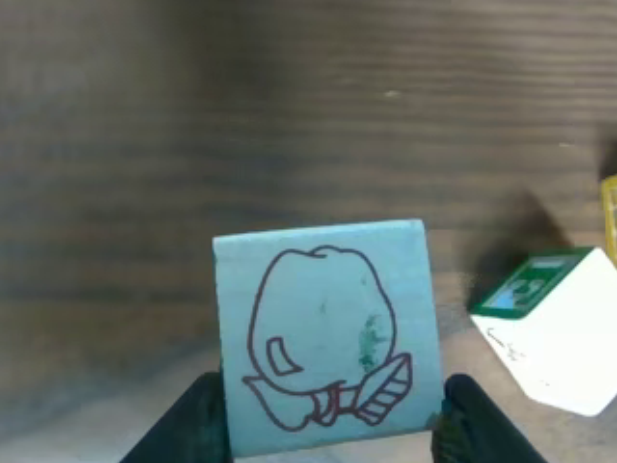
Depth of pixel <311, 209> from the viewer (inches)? Approx. 6.7 inches
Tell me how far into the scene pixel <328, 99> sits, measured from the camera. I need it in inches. Approx. 6.9 inches
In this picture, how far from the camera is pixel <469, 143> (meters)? Approx. 0.185 meters
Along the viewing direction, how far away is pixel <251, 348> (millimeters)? Approx. 84 millimeters
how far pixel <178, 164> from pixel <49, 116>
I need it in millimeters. Approx. 34 millimeters
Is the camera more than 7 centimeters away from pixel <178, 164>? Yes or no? Yes
